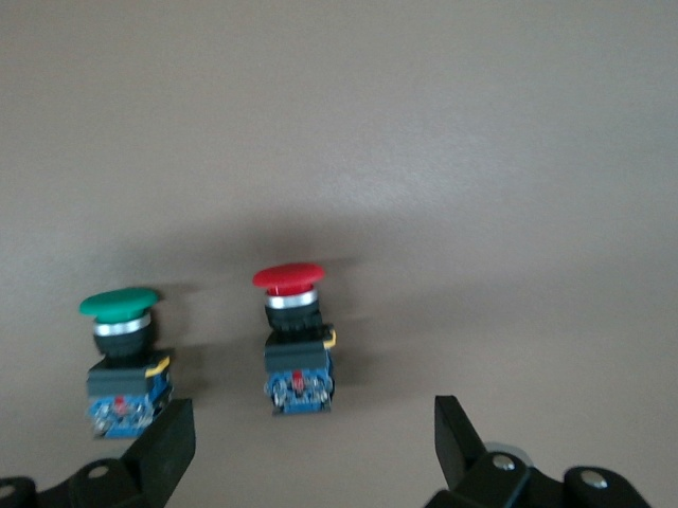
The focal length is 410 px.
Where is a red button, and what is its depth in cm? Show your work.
Position in the image: (290, 279)
Opposite edges: (252, 279), (319, 279)
Span in the image = 319 - 252 = 67 px
Physical span ~ 3.6 cm
Distance = focal length * physical span / span in the image = 410 * 3.6 / 67 = 22.0 cm
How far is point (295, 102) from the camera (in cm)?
23.5
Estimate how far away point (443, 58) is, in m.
0.233
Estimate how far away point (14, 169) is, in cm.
24.0
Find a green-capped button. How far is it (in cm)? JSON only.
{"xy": [119, 306], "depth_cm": 21.9}
